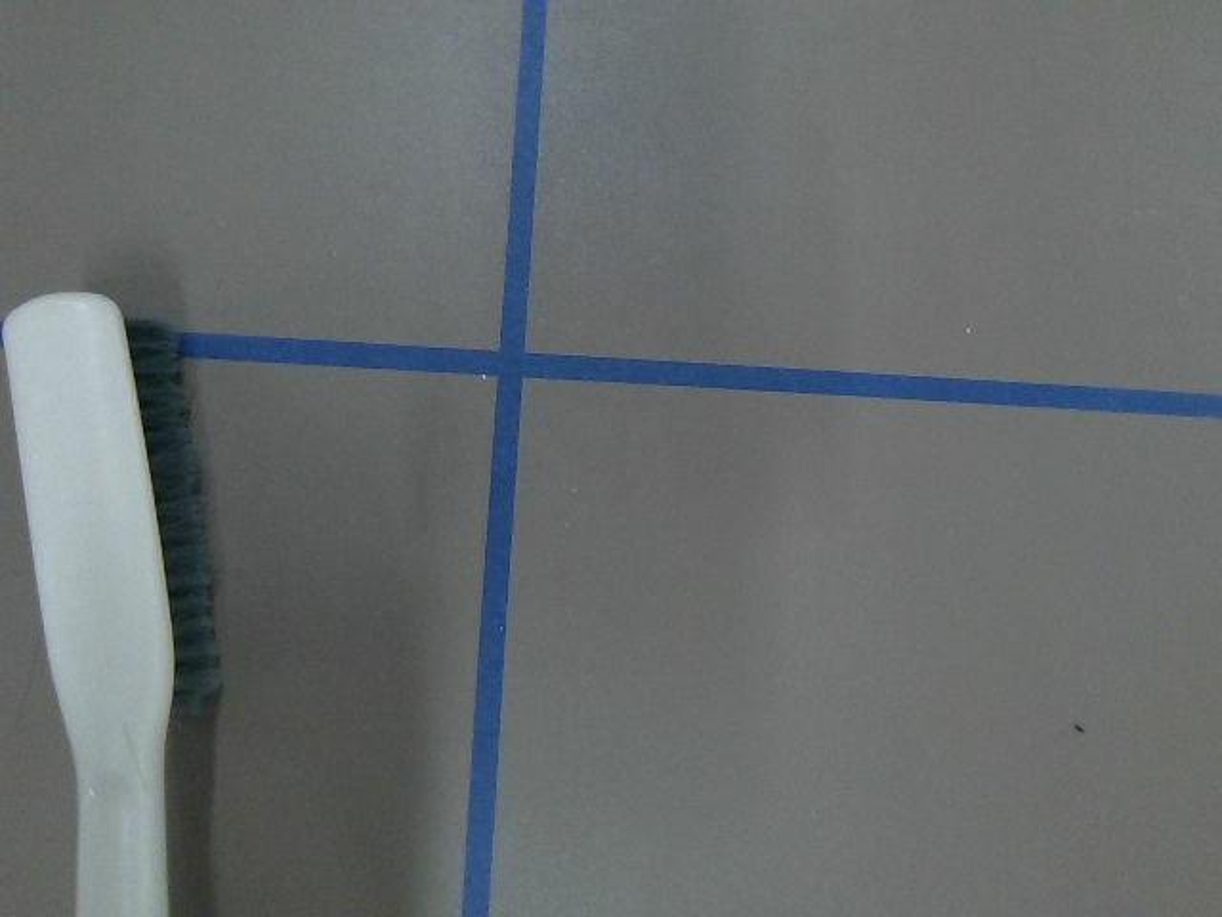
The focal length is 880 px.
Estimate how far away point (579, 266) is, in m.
0.355
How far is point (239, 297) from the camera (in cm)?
34.4
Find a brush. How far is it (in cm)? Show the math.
Pixel: (96, 381)
Edge pixels: (42, 614), (211, 592)
Apparent size = √((211 − 42)² + (614 − 592)²) = 170 px
Real size ≈ 5.6 cm
Distance from the camera = focal length × real size ÷ apparent size = 880 × 5.6 ÷ 170 = 29.0 cm
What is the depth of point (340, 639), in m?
0.333
